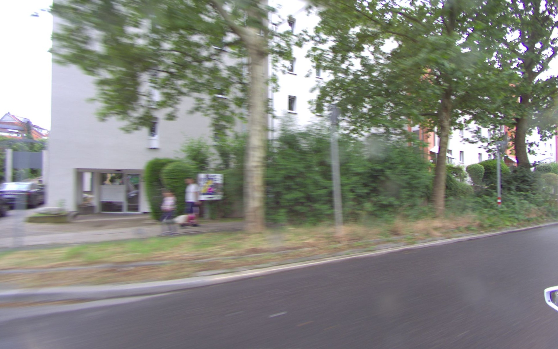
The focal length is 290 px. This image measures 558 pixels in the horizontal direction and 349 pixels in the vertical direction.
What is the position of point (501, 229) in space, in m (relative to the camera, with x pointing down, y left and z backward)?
(1.55, -6.67, -8.66)

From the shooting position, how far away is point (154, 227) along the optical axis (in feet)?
31.5

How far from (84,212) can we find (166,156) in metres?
7.38

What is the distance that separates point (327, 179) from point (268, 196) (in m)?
1.55

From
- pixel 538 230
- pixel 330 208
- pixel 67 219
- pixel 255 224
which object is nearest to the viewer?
pixel 255 224

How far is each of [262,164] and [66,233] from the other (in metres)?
6.38

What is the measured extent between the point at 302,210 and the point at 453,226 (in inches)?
176

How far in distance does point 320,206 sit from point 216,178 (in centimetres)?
570

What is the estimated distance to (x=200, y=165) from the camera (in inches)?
536

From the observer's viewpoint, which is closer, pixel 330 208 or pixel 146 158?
pixel 330 208

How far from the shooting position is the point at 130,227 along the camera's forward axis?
31.4ft

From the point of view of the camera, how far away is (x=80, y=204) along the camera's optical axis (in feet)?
52.3

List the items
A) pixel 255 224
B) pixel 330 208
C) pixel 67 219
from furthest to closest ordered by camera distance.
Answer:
pixel 67 219 > pixel 330 208 > pixel 255 224

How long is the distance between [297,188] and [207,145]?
771cm

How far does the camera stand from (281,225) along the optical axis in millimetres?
6946

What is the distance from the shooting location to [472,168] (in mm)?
25007

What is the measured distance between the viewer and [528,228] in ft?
30.2

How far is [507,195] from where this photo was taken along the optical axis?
11579 millimetres

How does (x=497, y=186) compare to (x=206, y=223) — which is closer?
(x=206, y=223)

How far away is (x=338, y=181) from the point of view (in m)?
7.48

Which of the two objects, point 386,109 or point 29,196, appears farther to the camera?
point 29,196

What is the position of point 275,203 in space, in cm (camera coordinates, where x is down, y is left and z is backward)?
(70, 15, -775)

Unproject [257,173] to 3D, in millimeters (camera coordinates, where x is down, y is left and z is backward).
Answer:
(-68, 541, -6540)
